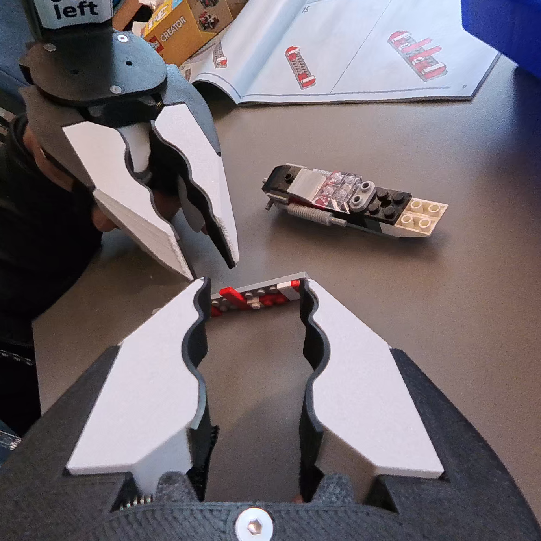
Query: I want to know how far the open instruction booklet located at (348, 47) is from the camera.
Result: Around 10.3 in
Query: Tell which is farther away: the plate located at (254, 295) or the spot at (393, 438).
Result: The plate located at (254, 295)
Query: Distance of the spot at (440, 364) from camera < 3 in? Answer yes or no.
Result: No
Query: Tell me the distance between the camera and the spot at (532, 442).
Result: Around 4.0 in
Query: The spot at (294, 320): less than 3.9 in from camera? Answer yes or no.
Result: No
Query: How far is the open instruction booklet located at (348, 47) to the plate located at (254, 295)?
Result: Around 8.1 in
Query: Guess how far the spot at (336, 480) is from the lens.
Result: Around 2.2 in
